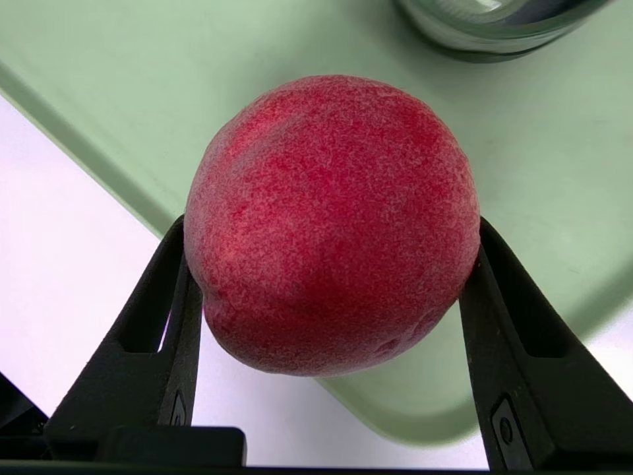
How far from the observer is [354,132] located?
8.6cm

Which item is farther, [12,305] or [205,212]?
[12,305]

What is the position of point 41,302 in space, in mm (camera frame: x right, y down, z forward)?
(-150, 36, 223)

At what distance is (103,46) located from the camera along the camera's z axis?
0.635 feet

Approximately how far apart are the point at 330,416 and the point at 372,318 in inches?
5.56

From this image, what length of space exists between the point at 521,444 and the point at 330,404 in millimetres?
141

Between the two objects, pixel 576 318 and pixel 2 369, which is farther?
pixel 2 369

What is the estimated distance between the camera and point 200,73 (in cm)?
18.9

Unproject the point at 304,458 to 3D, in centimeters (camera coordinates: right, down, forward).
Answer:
(-0.6, 11.2, 21.5)

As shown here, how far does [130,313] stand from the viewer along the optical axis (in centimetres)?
8.7

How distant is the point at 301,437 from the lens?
0.700 ft

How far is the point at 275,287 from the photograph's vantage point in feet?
0.271

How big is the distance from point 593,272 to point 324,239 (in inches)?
5.91

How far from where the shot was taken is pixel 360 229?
3.26 inches

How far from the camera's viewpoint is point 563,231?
0.591 ft

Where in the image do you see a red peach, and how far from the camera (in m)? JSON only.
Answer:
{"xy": [331, 225], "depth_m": 0.082}

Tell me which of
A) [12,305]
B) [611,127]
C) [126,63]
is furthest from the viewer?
[12,305]

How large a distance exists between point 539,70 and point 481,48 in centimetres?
4.4
